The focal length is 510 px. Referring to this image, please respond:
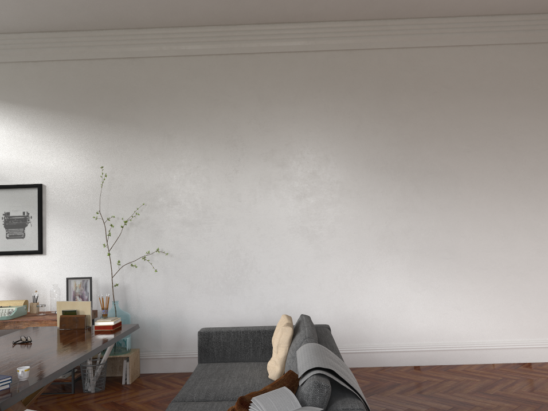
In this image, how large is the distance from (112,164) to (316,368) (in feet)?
13.4

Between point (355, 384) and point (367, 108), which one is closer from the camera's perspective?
point (355, 384)

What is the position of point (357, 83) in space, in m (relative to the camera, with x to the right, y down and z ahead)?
(0.98, -1.42, 5.93)

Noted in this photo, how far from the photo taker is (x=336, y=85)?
5934 mm

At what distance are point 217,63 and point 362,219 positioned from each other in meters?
2.49

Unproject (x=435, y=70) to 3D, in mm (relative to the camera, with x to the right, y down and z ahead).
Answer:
(1879, -1574, 5914)

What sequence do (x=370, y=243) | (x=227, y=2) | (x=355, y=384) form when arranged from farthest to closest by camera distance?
(x=370, y=243) → (x=227, y=2) → (x=355, y=384)

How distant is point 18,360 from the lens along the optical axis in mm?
3277

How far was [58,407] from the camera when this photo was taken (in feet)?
15.3

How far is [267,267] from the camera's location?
5819mm

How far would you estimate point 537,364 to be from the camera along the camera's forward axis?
554 centimetres

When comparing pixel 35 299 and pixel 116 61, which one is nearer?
pixel 35 299

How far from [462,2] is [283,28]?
2.00m

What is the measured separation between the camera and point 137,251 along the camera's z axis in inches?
231

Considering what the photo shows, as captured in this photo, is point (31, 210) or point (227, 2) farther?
point (31, 210)

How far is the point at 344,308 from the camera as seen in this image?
5.77 m

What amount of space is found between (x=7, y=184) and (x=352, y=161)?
4029 mm

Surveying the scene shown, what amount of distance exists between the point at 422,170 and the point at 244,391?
11.1 ft

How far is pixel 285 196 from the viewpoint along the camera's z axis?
19.2 feet

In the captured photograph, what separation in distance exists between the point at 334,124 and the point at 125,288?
306 centimetres

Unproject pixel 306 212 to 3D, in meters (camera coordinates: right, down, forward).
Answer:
(0.37, 0.08, 5.85)

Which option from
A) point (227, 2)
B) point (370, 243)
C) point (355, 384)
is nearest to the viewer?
point (355, 384)

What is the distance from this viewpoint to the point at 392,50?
19.5ft
